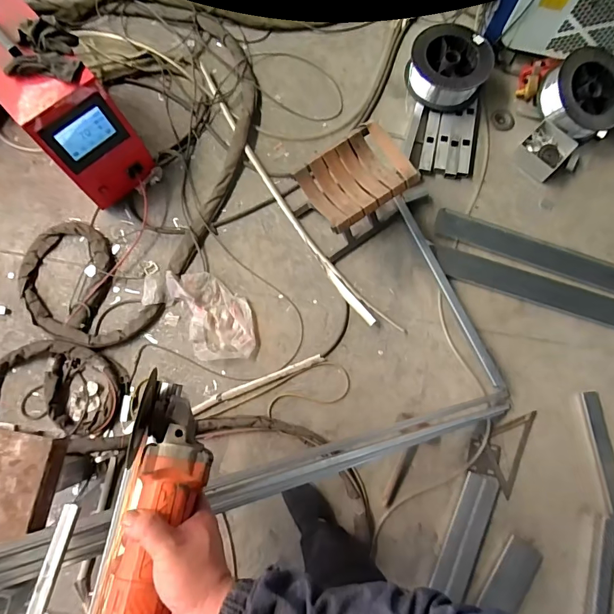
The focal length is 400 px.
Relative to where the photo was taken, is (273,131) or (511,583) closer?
(511,583)

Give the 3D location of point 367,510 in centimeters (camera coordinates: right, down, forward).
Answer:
(18.6, 62.9, 124.3)

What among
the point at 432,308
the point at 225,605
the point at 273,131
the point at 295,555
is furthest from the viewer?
the point at 273,131

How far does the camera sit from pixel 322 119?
151.3 cm

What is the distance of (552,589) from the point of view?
1186mm

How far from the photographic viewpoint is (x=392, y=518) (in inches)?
48.48

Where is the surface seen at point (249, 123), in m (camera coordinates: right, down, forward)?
(-0.210, -0.670, 1.469)

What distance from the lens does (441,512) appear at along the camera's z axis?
48.53 inches

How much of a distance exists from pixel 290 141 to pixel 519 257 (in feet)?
3.08

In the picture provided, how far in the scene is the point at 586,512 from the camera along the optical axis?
123.7 centimetres

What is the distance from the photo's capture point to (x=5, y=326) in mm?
1334

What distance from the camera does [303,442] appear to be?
123.8cm

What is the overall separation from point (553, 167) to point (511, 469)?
3.429 feet

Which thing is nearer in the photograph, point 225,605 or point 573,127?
point 225,605

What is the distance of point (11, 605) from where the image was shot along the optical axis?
0.56 metres

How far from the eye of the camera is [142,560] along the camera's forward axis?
379 mm

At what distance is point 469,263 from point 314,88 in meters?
0.89

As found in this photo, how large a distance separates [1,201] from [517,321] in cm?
187.2

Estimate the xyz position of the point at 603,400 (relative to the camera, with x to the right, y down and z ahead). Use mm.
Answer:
(968, 305, 1315)

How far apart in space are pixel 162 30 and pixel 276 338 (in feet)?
4.21

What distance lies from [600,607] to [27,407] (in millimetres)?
1846

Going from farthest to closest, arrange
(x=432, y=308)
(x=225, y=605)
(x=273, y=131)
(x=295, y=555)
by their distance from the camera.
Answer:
(x=273, y=131) > (x=432, y=308) > (x=295, y=555) > (x=225, y=605)

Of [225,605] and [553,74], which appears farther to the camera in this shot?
[553,74]
